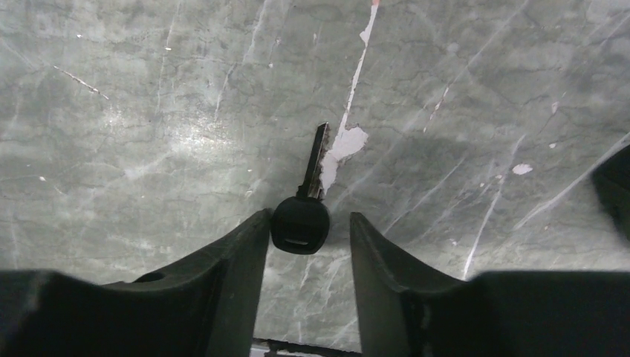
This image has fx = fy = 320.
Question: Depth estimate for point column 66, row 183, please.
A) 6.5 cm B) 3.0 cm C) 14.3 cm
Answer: C)

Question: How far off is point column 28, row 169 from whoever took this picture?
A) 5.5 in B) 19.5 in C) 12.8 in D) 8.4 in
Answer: A)

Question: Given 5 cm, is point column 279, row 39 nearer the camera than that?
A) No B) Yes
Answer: A)

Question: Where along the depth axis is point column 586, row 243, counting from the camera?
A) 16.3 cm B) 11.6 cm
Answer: A)

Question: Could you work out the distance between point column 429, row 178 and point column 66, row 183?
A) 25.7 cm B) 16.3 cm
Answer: B)

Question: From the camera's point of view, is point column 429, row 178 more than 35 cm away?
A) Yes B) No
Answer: B)

